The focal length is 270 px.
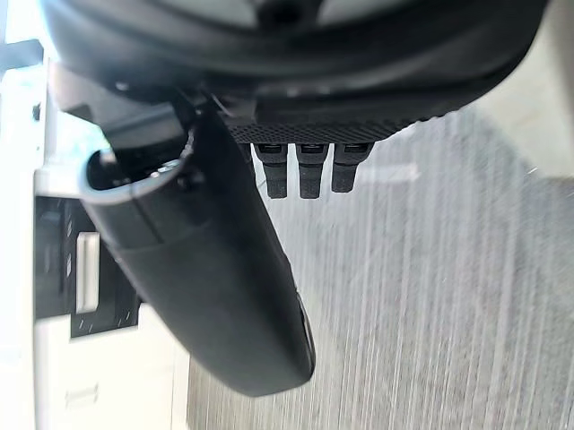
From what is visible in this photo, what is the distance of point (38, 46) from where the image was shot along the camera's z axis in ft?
3.936

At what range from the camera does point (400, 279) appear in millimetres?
713

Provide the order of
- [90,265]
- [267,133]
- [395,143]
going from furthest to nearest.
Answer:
1. [90,265]
2. [395,143]
3. [267,133]

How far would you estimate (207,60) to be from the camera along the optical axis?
4.4 centimetres

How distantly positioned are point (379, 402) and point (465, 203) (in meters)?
0.583

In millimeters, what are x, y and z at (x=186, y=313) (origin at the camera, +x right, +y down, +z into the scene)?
(-22, 20, 58)

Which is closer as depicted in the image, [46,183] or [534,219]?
[534,219]

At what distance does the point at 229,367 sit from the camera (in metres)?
0.068

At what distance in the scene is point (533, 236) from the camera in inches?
20.12

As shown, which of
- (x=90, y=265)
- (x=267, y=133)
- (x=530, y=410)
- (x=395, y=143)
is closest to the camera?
(x=267, y=133)

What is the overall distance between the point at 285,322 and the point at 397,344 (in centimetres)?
77.3

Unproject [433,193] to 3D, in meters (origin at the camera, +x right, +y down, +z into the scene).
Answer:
(0.347, -0.061, 0.652)

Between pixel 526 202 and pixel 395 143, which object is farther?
pixel 395 143

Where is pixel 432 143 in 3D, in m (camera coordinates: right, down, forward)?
(0.346, -0.181, 0.655)

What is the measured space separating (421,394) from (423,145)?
61.7cm

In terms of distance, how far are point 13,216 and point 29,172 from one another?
19.3 centimetres

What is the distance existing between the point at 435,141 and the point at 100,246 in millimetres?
1179

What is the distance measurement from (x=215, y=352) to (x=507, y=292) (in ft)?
2.198

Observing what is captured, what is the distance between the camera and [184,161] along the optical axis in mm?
47

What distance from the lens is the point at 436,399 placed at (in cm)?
63.9

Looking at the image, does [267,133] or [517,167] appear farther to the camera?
[517,167]

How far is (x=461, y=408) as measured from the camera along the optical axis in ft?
1.960

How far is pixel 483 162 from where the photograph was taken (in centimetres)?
57.4
